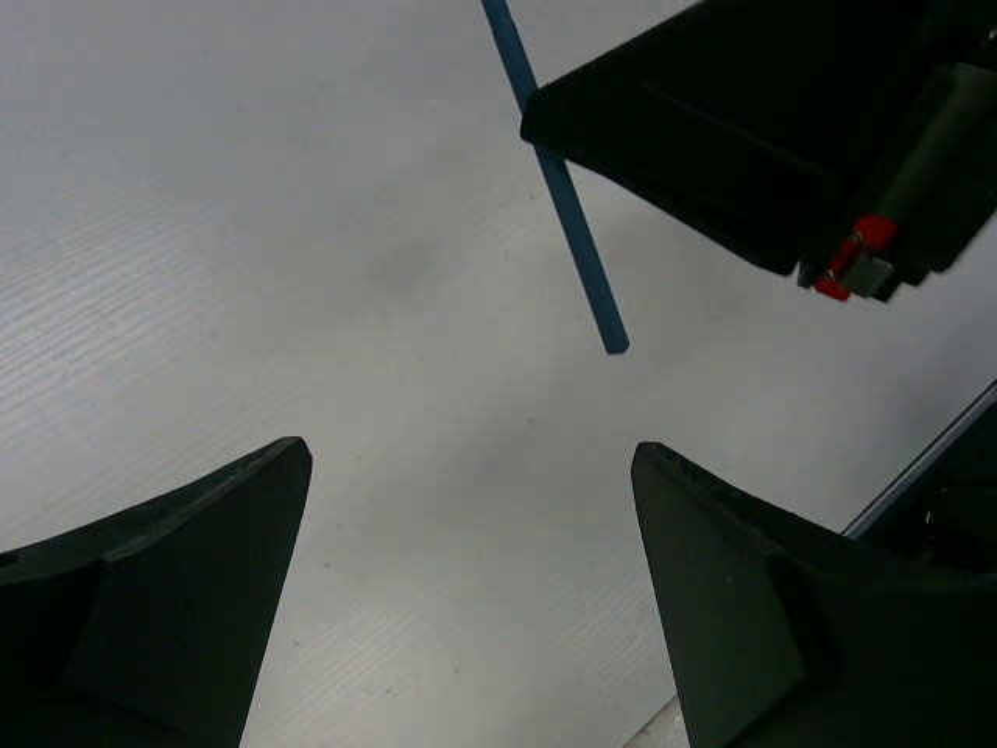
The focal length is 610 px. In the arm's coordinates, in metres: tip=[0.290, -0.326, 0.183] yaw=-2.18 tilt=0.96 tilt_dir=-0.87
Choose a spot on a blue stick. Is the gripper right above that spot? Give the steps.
Blue stick: at (503, 27)
Where the gripper would land: (369, 428)
Error right in the picture ≈ 0.009 m
Error up in the picture ≈ 0.110 m
Picture right, in the arm's axes = (cos(yaw), sin(yaw)) = (cos(-2.18), sin(-2.18)) = (-0.572, -0.820)
Picture up, in the arm's axes = (-sin(yaw), cos(yaw)) = (0.820, -0.572)
Move = error right × picture right + error up × picture up = 0.009 × (-0.572, -0.820) + 0.110 × (0.820, -0.572) = (0.085, -0.070) m
Target = tip + move = (0.290, -0.326) + (0.085, -0.070) = (0.375, -0.396) m
Distance to move = √(0.085² + (-0.070)²) = 0.110 m
Lined up (within 0.02 m)? 0.110 ≥ 0.02, so no
